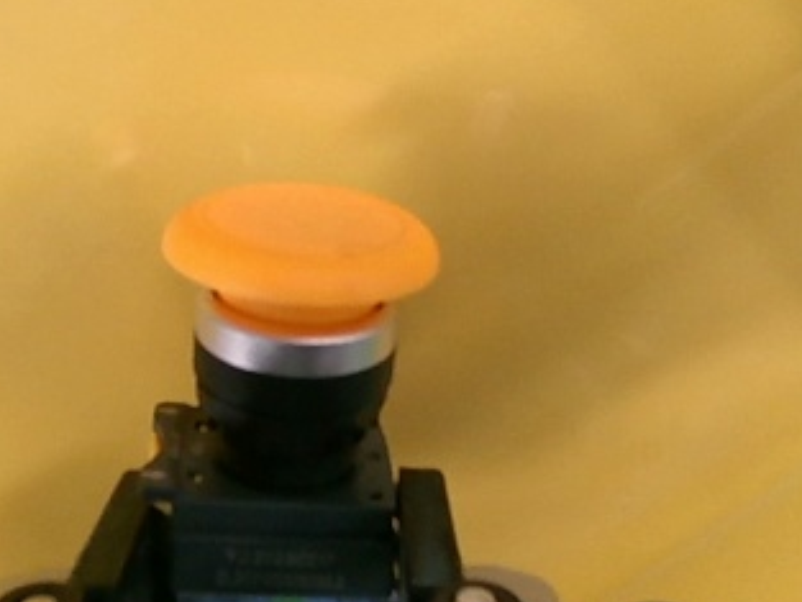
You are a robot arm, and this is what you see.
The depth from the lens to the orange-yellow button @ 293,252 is 138 millimeters.
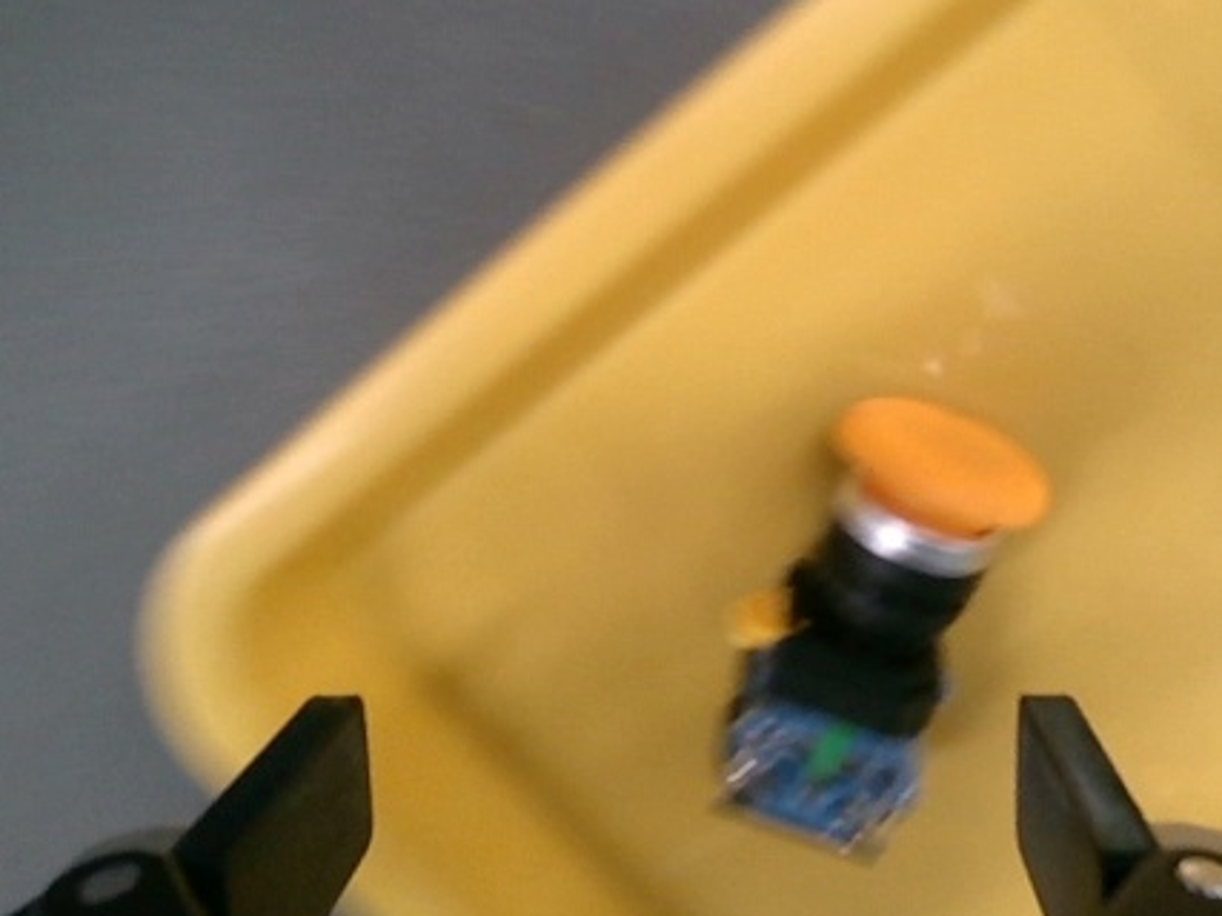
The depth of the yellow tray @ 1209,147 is 207 millimeters.
